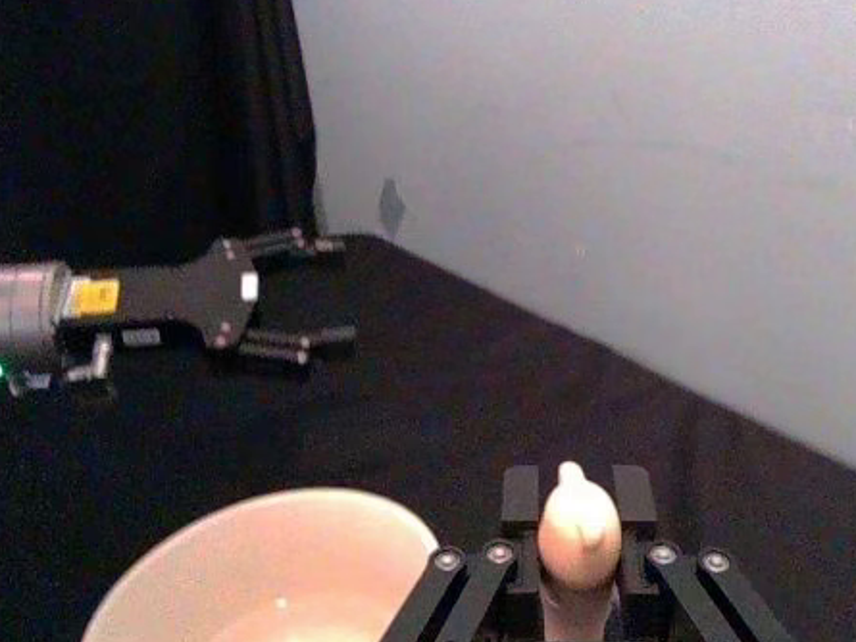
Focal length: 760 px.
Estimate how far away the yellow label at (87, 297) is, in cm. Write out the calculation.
Actual size ~ 2.4 cm
Edge pixels: (70, 297), (118, 297)
Size in pixels = 118 - 70 = 48 px
Distance = focal length * actual size / size in pixels = 760 * 2.4 / 48 = 38.0 cm
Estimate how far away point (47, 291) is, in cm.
38.3
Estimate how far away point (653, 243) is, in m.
0.570
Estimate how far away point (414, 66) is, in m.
0.784
